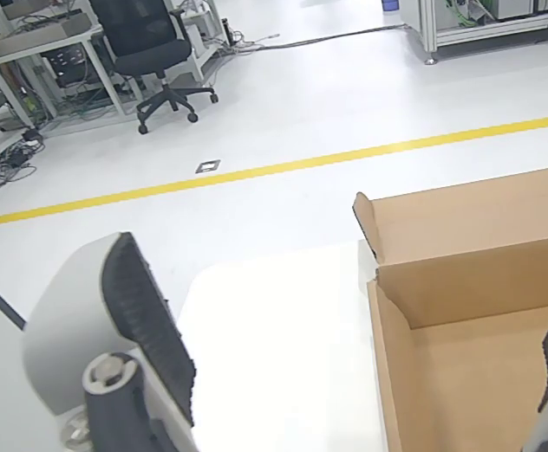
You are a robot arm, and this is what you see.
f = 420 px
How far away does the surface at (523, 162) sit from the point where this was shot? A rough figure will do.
65 in, roughly.
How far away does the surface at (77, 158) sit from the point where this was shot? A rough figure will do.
122 in, roughly.
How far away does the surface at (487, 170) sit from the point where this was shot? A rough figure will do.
66 in, roughly.
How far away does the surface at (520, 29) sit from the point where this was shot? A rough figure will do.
101 in, roughly.
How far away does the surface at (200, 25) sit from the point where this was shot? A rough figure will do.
150 in, roughly.
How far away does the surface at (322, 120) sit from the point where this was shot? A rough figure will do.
98 in, roughly.
